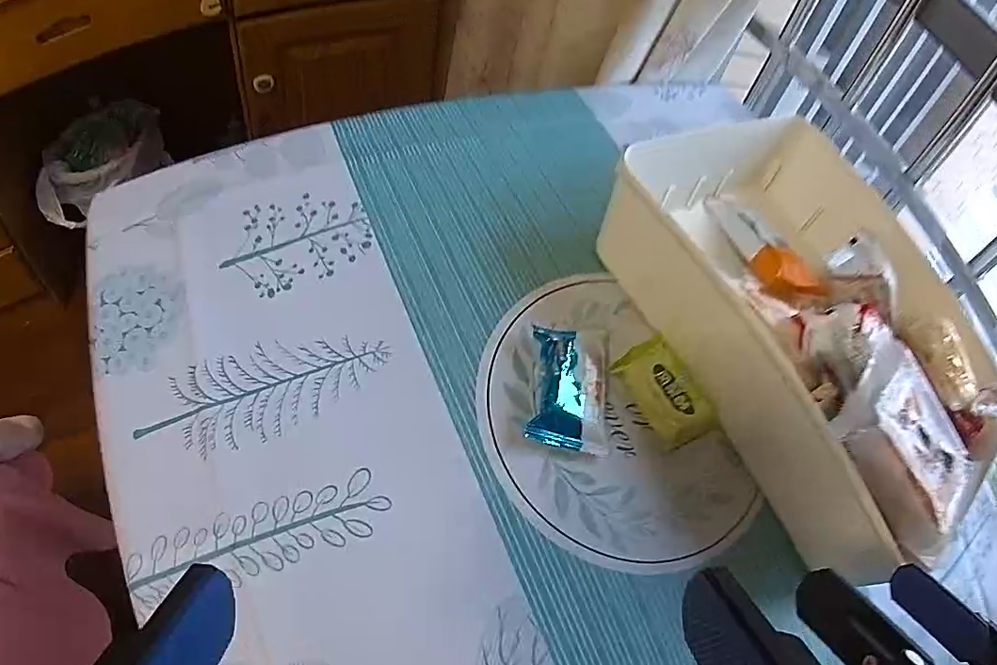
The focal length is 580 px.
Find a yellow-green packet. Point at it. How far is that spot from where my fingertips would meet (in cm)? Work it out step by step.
Where the fingertips would meet: at (450, 564), depth ≈ 13.1 cm
Yellow-green packet: at (668, 392), depth ≈ 34.6 cm
Ahead = object depth − fingertip depth = 34.6 − 13.1 = 21.5 cm
Right of the fingertips ≈ 13.6 cm
Down from the fingertips ≈ -4.8 cm
Distance = √(ahead² + right² + down²) = √(21.5² + 13.6² + (-4.8)²) = 25.9 cm
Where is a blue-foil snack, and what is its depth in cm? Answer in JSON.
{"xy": [555, 387], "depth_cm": 33.1}
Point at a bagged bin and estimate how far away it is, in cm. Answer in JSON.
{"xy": [99, 152], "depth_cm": 96.2}
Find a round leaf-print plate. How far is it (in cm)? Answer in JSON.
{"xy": [607, 519], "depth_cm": 32.6}
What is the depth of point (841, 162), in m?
0.381
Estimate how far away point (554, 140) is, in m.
0.452
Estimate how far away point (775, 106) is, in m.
0.588
